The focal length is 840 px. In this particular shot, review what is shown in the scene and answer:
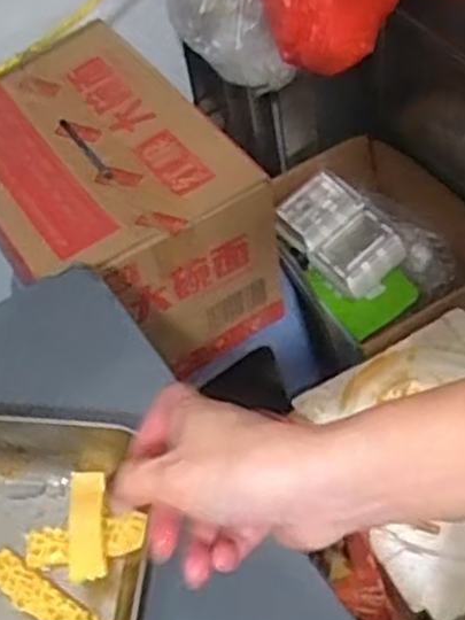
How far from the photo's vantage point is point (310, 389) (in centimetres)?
111.7

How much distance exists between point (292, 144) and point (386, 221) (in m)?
0.18

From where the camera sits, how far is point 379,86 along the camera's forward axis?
3.633 feet

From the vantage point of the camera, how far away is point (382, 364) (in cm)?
115.5

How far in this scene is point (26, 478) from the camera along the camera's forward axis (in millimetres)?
540

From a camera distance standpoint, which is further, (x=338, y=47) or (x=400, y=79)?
(x=400, y=79)

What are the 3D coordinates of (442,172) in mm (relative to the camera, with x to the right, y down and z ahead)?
(309, -201, 1204)

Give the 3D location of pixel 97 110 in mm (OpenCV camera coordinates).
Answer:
(-149, -220, 917)

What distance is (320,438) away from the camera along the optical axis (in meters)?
0.36

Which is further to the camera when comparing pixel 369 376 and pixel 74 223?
pixel 369 376

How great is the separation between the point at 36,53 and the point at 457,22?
64.1cm

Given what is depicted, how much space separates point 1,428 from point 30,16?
72.5cm

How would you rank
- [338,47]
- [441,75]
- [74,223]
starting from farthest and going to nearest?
[441,75], [338,47], [74,223]

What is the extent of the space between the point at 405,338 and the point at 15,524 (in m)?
0.74

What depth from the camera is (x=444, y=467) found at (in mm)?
353

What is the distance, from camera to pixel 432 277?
47.36 inches

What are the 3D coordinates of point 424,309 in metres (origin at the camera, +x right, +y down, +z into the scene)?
(0.275, -0.001, 1.192)

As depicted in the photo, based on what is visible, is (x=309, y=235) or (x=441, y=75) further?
(x=309, y=235)

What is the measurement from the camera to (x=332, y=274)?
3.804ft

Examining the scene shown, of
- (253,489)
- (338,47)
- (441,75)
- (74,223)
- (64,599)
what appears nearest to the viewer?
(253,489)

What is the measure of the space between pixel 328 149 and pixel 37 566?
0.83 m

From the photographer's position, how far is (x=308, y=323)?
1.08 meters

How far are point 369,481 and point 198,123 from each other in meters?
0.57
